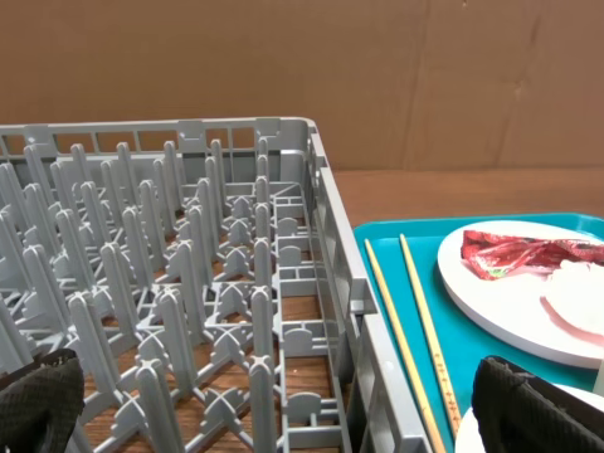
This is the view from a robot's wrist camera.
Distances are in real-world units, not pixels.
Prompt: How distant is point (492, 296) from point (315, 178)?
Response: Close to 0.188 meters.

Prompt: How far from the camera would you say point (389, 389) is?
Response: 0.165 meters or so.

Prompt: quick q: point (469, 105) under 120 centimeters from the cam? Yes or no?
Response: yes

